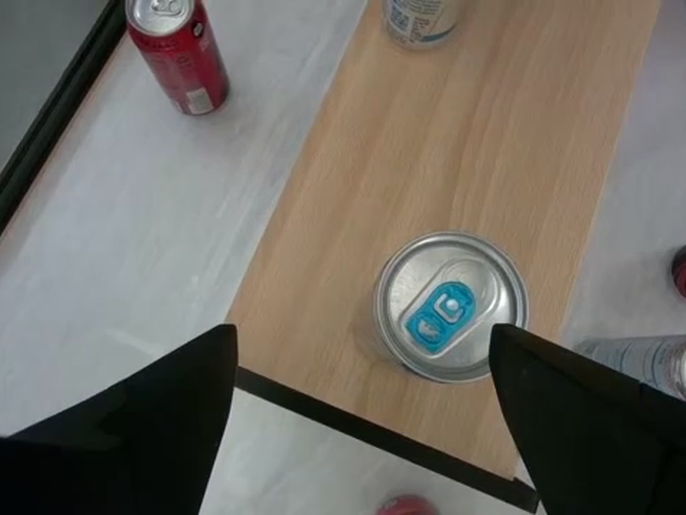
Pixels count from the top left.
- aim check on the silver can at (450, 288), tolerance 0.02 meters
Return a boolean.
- false
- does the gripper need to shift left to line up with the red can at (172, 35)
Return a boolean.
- true
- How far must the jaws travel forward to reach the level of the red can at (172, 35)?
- 29.8 centimeters ahead.
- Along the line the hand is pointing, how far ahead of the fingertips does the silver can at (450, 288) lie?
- The silver can at (450, 288): 4.8 centimeters.
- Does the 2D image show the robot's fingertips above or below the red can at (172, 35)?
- The robot's fingertips appear below the red can at (172, 35) in the 2D image.
